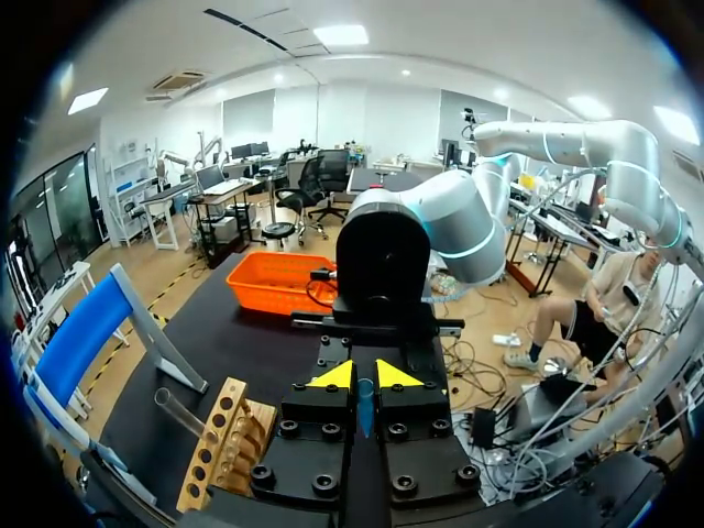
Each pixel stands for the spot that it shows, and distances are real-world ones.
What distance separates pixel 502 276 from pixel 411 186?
1.312 m

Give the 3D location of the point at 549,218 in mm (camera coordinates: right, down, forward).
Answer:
(1930, -599, 1813)

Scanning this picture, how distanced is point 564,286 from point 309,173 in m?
3.311

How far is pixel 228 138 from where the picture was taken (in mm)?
4476

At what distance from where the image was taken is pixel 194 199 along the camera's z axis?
1556 millimetres

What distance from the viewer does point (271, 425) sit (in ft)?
0.991

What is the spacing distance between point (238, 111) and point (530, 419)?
695.0 centimetres

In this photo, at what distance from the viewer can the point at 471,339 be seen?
1.475m

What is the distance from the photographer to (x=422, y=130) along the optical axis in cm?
412.1

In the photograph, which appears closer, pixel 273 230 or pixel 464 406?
pixel 464 406

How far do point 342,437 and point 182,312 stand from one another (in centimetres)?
64.9

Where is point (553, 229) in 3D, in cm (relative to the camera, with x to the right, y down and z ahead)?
(162.3, -39.7, 148.2)

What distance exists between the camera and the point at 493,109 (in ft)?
11.806

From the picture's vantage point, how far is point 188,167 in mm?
1847

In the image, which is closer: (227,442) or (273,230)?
(227,442)

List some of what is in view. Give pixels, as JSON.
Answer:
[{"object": "clear test tube", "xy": [174, 410]}]

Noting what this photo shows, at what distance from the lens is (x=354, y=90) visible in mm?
3743

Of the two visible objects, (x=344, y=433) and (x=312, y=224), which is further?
(x=312, y=224)
